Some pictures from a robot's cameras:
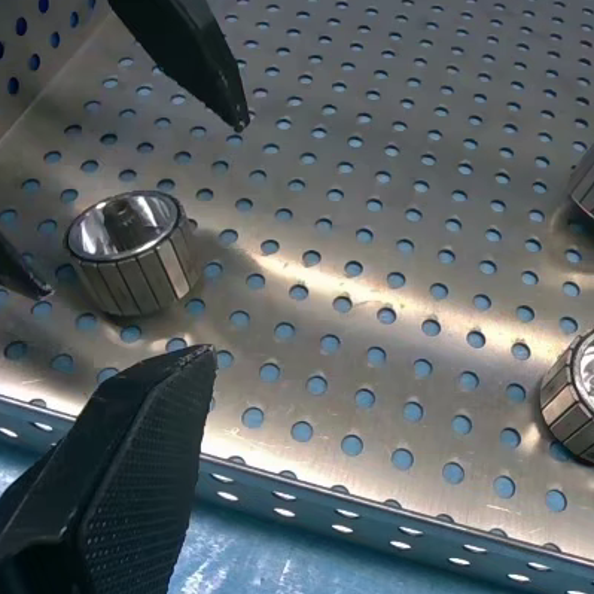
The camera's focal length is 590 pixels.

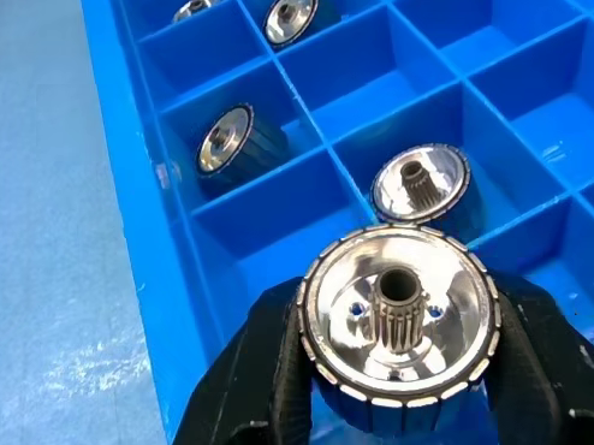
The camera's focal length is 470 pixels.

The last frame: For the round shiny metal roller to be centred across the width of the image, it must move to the left.
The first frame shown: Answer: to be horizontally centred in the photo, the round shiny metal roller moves right.
